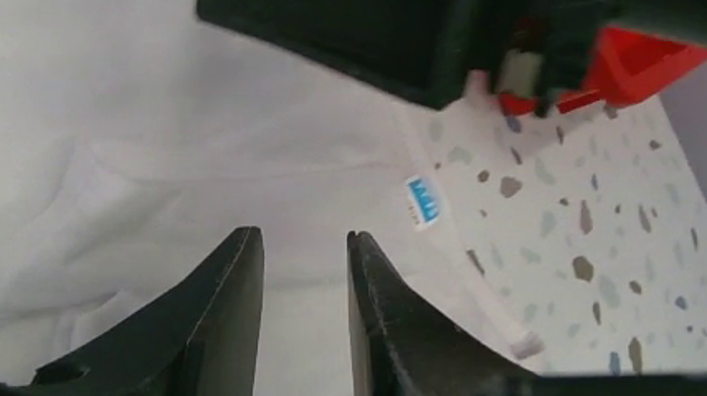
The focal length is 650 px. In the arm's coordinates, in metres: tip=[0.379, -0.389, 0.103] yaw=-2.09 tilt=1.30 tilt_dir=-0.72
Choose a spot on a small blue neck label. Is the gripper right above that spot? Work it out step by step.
Small blue neck label: at (425, 212)
Where the gripper would land: (149, 299)
Offset right in the picture: about 0.134 m
Offset up in the picture: about 0.054 m
Picture right, in the arm's axes = (cos(yaw), sin(yaw)) = (cos(-2.09), sin(-2.09)) = (-0.496, -0.868)
Picture up, in the arm's axes = (-sin(yaw), cos(yaw)) = (0.868, -0.496)
Move = offset right * picture right + offset up * picture up = 0.134 * (-0.496, -0.868) + 0.054 * (0.868, -0.496) = (-0.020, -0.143) m
Target = tip + move = (0.379, -0.389) + (-0.020, -0.143) = (0.359, -0.532) m
Length of the move = sqrt((-0.020)^2 + (-0.143)^2) = 0.144 m
Lined up (within 0.02 m)? 0.144 >= 0.02, so no
